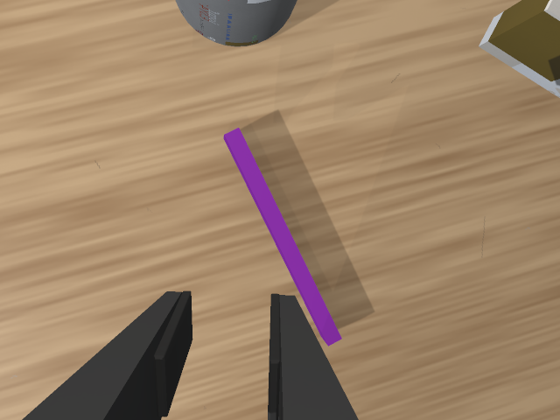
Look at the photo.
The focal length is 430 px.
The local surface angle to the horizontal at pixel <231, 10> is 90°.
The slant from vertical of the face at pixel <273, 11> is 0°.
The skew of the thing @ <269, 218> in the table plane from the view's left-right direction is 64°.
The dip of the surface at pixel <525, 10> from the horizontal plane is 90°.
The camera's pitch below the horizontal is 81°.
